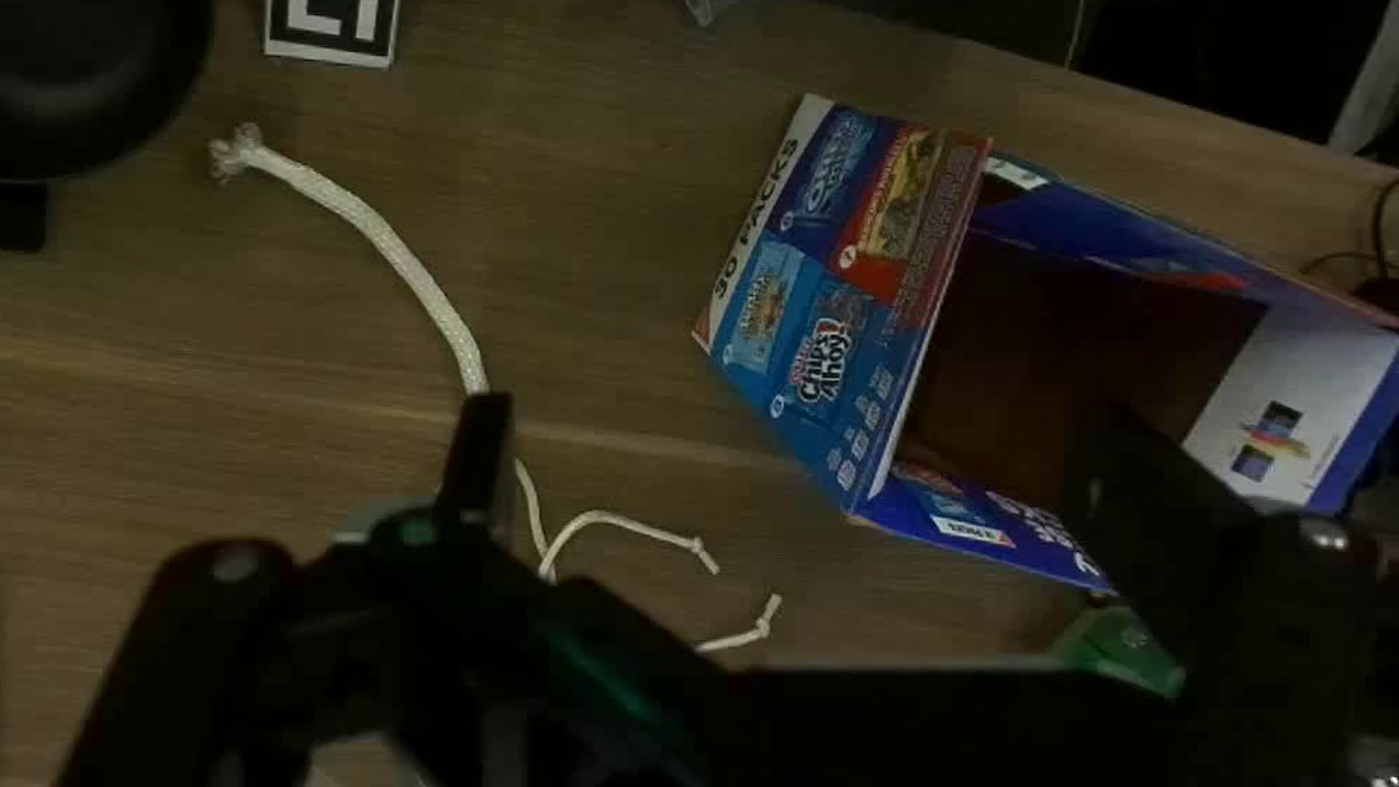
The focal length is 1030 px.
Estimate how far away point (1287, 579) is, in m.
0.102
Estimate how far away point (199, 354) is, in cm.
56.7
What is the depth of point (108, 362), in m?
0.557
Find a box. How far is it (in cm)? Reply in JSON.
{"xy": [1100, 309], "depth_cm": 67.4}
